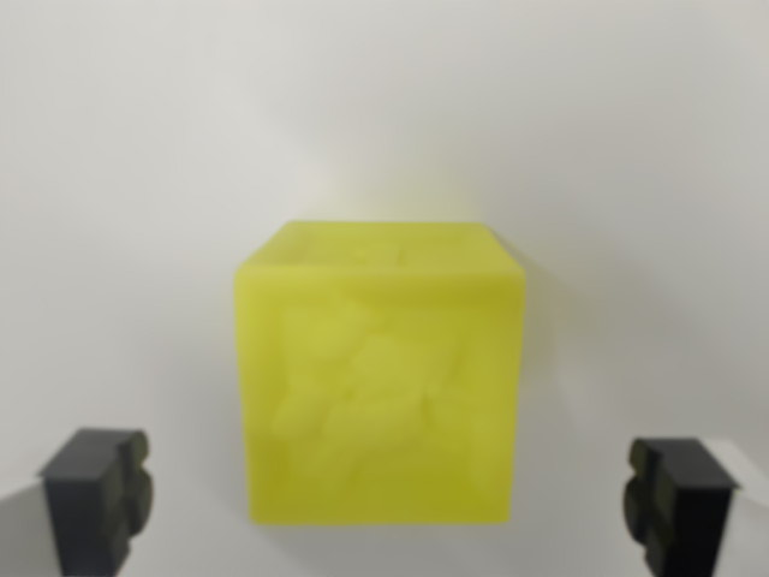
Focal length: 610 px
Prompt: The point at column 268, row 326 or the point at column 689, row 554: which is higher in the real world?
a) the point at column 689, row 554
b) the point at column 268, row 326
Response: a) the point at column 689, row 554

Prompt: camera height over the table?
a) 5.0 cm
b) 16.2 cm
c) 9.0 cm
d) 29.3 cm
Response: b) 16.2 cm

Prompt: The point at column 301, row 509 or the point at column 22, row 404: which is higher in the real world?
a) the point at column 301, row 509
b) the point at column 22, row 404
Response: a) the point at column 301, row 509

